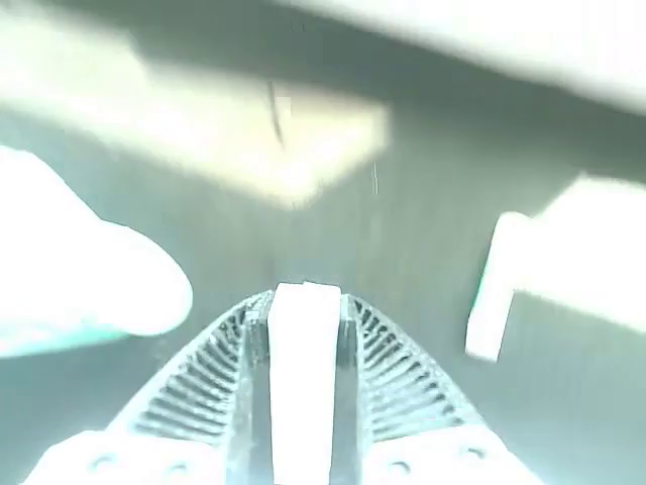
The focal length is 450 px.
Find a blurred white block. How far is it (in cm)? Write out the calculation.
Pixel: (510, 289)
Edge pixels: (478, 357), (519, 214)
Span in the image = √((519 − 478)² + (357 − 214)²) = 149 px
True span ≈ 10.4 cm
Depth = focal length × true span / span in the image = 450 × 10.4 / 149 = 31.4 cm
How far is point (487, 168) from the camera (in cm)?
32.9
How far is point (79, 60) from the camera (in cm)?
32.4
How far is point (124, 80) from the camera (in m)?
0.33
